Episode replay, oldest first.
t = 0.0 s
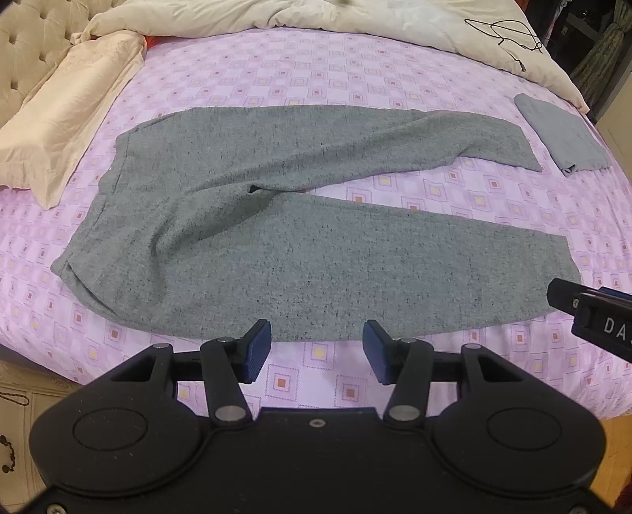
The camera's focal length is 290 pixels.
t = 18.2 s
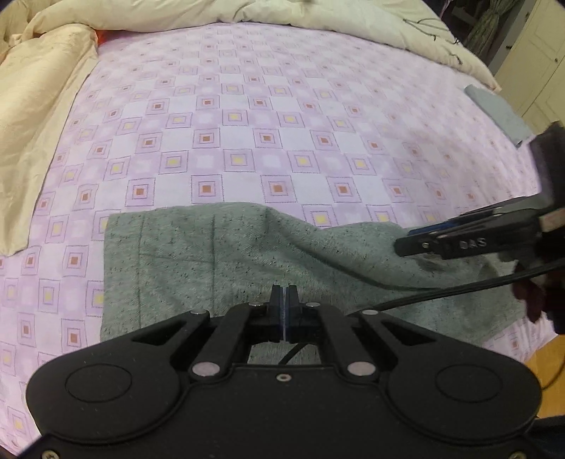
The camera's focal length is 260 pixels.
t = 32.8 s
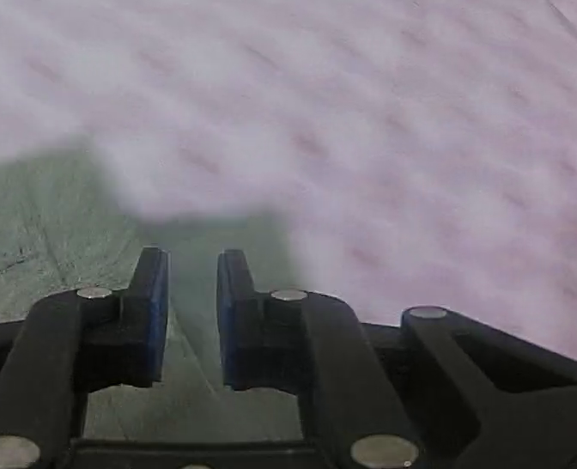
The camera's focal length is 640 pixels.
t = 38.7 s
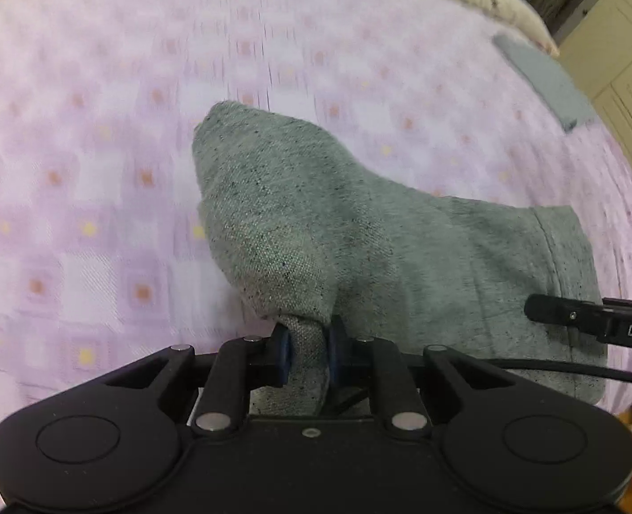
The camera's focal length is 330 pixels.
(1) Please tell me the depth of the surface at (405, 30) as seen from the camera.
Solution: Maybe 43.3 centimeters.
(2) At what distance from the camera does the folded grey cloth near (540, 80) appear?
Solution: Estimated at 55.2 centimeters.
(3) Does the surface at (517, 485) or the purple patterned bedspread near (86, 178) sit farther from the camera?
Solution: the purple patterned bedspread near (86, 178)
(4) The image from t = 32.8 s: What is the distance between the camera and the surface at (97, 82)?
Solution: Looks like 40.7 centimeters.
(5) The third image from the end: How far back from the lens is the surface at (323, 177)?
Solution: I'd estimate 32.0 centimeters.
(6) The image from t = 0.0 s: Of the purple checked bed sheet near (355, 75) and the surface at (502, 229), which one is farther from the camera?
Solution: I think the purple checked bed sheet near (355, 75).
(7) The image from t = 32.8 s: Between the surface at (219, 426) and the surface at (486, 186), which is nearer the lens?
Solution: The surface at (219, 426) is in front.
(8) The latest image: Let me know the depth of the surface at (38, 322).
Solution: 16.4 centimeters.
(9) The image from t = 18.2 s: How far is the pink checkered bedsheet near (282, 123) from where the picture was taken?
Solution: Somewhere near 35.7 centimeters.
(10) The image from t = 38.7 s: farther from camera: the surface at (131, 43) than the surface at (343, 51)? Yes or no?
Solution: No.
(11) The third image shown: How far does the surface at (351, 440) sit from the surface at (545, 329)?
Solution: Best guess: 42.5 centimeters.
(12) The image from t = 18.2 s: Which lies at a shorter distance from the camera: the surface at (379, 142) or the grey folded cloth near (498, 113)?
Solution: The surface at (379, 142), it seems.
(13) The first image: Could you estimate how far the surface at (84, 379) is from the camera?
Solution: The depth is 28.3 centimeters.
